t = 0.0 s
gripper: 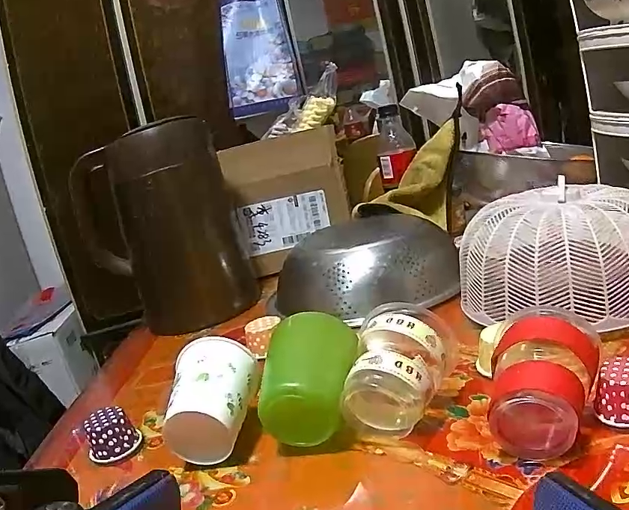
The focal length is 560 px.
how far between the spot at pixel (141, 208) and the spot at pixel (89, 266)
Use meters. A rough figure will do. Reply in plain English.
distance from the spot at pixel (141, 208) to the spot at pixel (89, 266) is roughly 0.73 metres

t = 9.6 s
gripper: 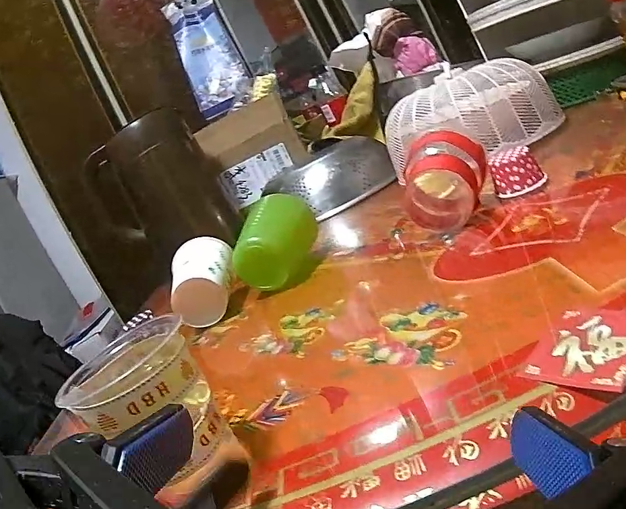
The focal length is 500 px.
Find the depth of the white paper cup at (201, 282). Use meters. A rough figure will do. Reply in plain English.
Seen from the camera, the white paper cup at (201, 282) lies at a depth of 0.43 metres.

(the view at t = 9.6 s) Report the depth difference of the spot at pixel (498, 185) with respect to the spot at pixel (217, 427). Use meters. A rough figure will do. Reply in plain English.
How much farther the spot at pixel (498, 185) is than the spot at pixel (217, 427) from the camera: 0.16 metres.

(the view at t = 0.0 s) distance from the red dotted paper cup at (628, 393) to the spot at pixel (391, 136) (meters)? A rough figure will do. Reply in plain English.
The direct distance between the red dotted paper cup at (628, 393) and the spot at pixel (391, 136) works out to 0.56 metres.

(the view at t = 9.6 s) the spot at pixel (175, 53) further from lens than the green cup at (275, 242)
Yep.

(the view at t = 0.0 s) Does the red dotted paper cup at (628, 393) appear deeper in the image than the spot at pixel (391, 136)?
Nope.

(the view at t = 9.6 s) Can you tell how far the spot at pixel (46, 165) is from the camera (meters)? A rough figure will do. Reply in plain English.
The camera is separated from the spot at pixel (46, 165) by 1.28 metres.

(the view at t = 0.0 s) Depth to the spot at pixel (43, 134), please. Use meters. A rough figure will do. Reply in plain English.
From the lens, the spot at pixel (43, 134) is about 1.19 metres away.

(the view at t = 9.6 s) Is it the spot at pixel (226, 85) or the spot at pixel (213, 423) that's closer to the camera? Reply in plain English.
In the comparison between the spot at pixel (226, 85) and the spot at pixel (213, 423), the closer to the camera is the spot at pixel (213, 423).

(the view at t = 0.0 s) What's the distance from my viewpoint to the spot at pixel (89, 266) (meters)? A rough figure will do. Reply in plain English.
Looking through the camera, the spot at pixel (89, 266) is about 1.27 metres away.

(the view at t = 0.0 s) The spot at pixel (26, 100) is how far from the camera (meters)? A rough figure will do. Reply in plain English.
The depth of the spot at pixel (26, 100) is 1.17 metres.

